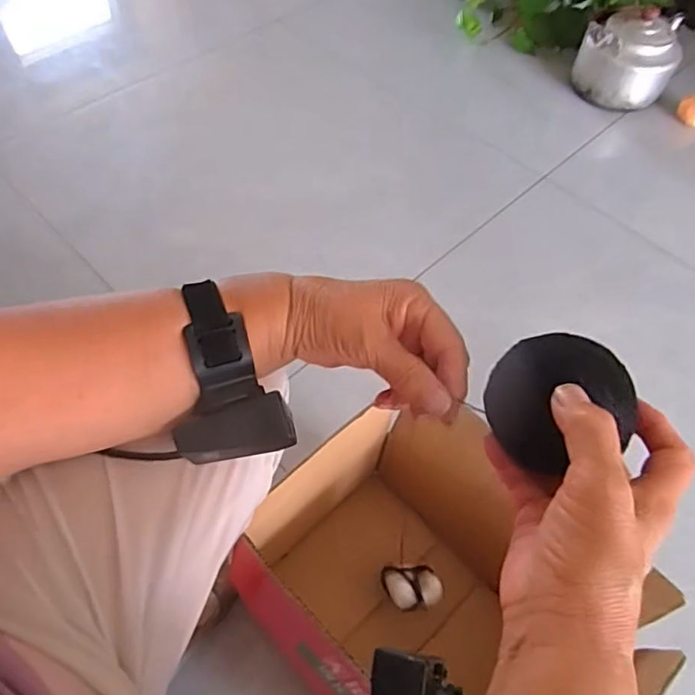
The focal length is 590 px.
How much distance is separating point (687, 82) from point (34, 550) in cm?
166.0

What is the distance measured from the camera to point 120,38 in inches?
53.41

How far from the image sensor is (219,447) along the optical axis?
0.353 m

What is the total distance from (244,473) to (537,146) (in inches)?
42.22

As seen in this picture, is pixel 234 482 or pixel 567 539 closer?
pixel 567 539

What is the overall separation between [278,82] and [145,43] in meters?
0.332

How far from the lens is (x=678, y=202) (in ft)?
4.016

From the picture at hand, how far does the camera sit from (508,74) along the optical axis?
4.568 ft

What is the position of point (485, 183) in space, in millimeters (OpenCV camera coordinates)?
(271, -326, 1182)

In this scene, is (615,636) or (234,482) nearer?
(615,636)

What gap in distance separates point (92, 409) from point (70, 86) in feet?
4.057

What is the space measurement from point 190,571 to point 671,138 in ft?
4.481

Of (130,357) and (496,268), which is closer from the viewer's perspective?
(130,357)

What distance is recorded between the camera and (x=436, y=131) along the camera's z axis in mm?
1283

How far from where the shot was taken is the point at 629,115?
4.337 feet

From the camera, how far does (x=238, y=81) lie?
1.321 meters

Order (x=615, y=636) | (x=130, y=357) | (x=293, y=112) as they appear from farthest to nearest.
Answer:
(x=293, y=112), (x=130, y=357), (x=615, y=636)

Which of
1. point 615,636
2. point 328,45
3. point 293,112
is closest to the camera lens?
point 615,636

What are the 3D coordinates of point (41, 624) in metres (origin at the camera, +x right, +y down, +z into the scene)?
(-0.179, 0.161, 0.338)

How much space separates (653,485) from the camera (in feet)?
0.993

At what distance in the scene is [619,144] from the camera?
129.2cm

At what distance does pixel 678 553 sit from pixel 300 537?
0.504 meters

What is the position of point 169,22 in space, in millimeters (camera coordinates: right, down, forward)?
(-426, -775, 1377)
